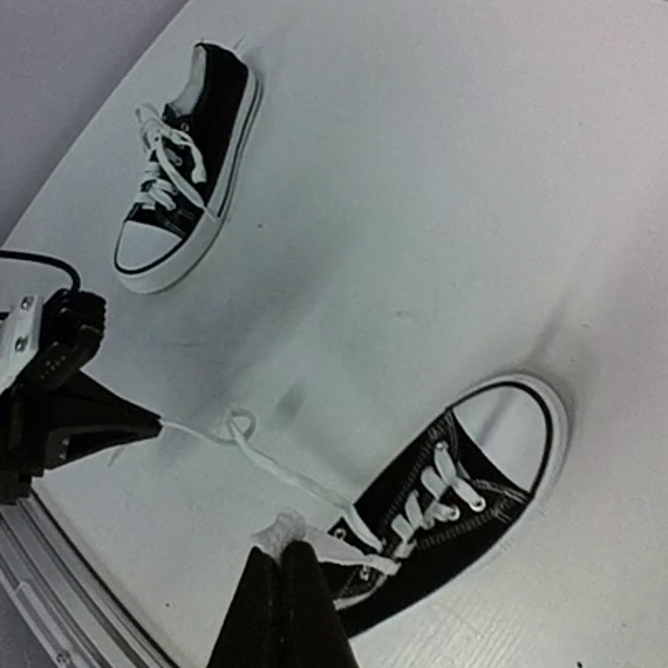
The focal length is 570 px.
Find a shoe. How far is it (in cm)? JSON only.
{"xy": [194, 140], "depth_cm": 52.3}
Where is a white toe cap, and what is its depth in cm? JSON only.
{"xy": [501, 418], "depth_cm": 31.2}
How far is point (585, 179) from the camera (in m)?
0.383
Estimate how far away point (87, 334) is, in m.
0.251
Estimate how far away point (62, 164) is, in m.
0.680
